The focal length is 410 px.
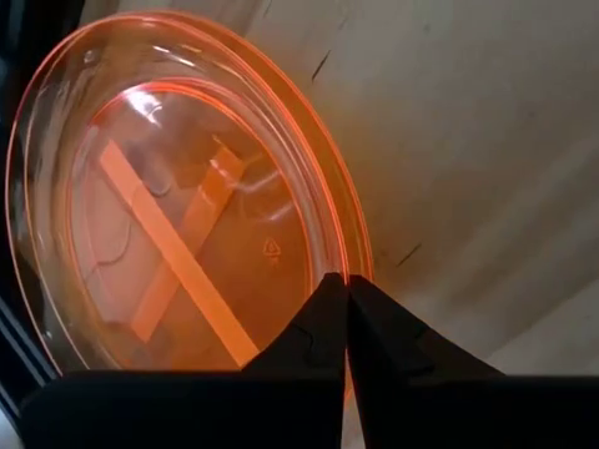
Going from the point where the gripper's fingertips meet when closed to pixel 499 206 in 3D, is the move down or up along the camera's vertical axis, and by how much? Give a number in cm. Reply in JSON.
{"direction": "up", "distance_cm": 2.5}

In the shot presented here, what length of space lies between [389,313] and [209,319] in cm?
8.8

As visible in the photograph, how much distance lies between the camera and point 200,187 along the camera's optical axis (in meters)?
0.139

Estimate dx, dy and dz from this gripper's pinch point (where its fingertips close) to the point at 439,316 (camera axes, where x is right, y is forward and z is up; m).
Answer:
(0.025, 0.003, -0.006)

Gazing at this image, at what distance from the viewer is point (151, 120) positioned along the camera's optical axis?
0.471ft

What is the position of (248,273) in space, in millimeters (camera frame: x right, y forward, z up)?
(-17, 137, -17)

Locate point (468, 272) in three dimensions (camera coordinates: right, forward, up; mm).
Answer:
(45, 106, -13)

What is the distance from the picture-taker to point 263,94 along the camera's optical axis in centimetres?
11.6

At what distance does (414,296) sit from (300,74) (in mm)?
72

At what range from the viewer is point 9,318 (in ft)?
0.684

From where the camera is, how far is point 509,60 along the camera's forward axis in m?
0.091

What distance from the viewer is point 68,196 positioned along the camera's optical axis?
0.571 feet

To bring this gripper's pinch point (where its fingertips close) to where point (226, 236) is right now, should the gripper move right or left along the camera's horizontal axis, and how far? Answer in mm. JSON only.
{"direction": "left", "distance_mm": 39}

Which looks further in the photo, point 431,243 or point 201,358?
point 201,358

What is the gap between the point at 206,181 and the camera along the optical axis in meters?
0.138

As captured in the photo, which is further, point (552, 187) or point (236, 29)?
point (236, 29)

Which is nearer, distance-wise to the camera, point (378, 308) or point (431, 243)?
point (378, 308)

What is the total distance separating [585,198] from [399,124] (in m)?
0.047

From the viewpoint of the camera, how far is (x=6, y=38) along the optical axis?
15.9cm

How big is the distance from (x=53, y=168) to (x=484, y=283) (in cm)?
17.3

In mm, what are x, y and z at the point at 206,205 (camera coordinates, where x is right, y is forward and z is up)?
(-32, 139, 6)

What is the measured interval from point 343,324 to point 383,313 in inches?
0.39

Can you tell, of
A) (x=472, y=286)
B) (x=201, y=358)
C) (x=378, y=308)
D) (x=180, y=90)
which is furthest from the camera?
(x=201, y=358)

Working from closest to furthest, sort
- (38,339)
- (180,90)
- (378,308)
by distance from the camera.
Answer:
(378,308) < (180,90) < (38,339)

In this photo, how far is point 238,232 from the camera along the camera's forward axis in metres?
0.135

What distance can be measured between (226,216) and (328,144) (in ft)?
0.144

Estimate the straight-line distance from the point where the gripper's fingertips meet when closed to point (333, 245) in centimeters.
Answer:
1.7
